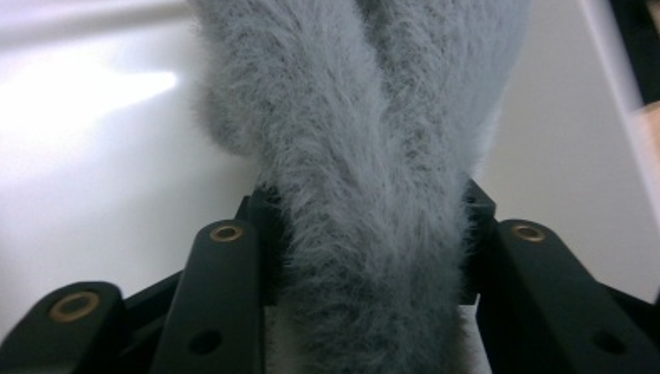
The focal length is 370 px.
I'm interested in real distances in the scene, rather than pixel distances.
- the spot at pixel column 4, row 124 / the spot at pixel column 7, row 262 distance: 5 centimeters
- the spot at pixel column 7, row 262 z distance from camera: 13 centimeters
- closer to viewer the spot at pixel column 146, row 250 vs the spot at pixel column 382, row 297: the spot at pixel column 382, row 297
